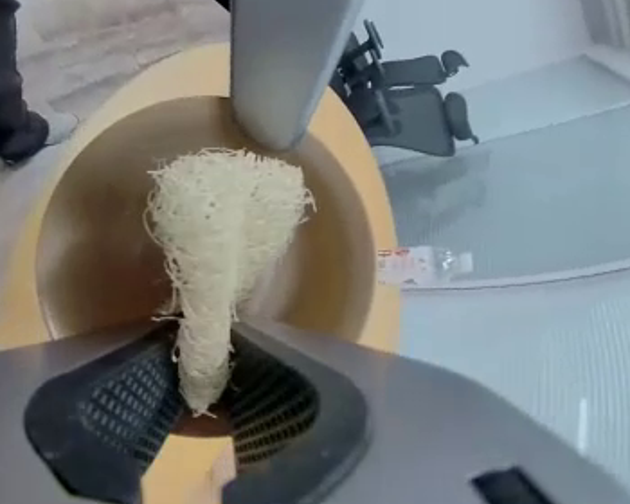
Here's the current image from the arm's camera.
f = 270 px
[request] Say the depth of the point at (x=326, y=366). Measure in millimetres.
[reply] 78
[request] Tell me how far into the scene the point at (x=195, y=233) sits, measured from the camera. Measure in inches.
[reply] 3.2
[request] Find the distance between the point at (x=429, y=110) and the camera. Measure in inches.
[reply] 59.5
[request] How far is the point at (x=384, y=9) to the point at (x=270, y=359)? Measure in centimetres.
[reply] 285.0
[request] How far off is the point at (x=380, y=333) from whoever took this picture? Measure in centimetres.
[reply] 76.1
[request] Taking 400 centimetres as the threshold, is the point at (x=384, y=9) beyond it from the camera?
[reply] no
